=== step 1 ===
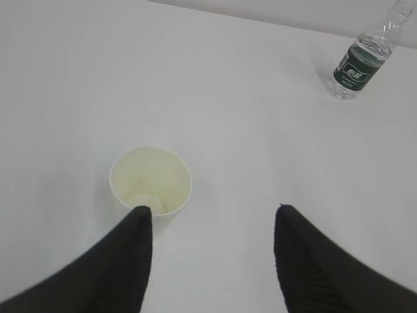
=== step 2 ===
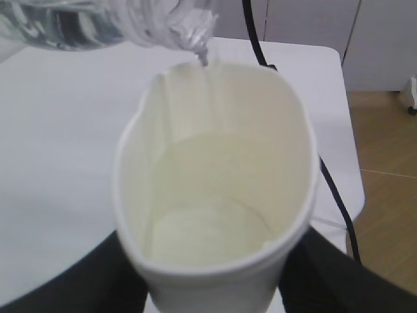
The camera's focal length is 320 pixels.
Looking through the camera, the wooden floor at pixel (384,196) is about 117 cm away.
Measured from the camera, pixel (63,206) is 33 cm away.
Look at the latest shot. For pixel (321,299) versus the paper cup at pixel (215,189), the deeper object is the paper cup at pixel (215,189).
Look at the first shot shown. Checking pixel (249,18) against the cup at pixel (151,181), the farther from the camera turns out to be pixel (249,18).
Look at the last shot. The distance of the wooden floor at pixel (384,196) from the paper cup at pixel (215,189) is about 121 cm.
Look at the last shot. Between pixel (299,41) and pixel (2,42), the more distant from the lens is pixel (299,41).
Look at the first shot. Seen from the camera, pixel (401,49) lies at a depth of 78 cm.
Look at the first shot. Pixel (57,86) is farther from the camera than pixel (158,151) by 12 cm.
